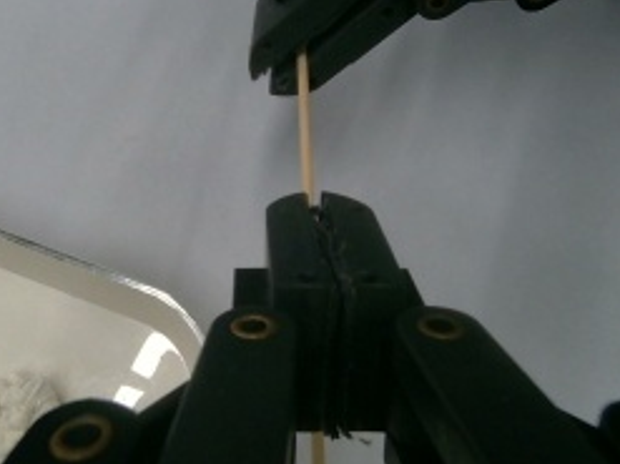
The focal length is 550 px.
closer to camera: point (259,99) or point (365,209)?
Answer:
point (365,209)
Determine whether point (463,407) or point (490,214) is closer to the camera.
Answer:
point (463,407)
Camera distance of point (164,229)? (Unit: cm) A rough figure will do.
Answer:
17
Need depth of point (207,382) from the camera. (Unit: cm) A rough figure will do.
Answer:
6
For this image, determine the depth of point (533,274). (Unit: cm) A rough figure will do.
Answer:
17
